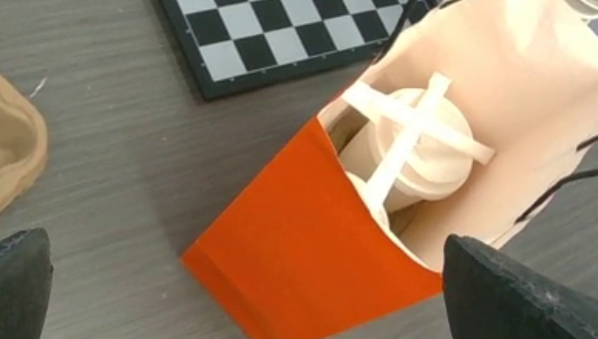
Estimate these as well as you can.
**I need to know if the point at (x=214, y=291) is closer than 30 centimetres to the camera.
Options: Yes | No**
No

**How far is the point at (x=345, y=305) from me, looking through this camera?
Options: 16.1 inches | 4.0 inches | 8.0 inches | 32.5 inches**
16.1 inches

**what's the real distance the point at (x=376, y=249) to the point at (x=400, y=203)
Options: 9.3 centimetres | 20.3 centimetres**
20.3 centimetres

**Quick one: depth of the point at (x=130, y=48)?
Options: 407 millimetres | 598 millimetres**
598 millimetres

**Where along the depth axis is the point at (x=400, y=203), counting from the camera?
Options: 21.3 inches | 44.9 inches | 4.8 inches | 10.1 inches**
21.3 inches

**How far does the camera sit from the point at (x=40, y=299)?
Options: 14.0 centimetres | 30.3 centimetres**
14.0 centimetres

